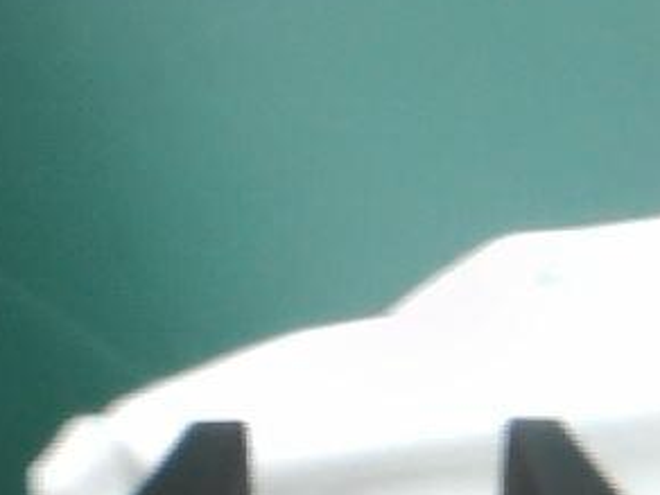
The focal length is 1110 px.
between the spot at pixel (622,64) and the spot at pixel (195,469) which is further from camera the spot at pixel (622,64)
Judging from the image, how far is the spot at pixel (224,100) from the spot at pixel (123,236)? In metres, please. 0.039 meters
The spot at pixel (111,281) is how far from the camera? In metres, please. 0.251 meters
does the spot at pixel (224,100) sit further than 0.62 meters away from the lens nope
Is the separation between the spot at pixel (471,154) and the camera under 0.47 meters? yep
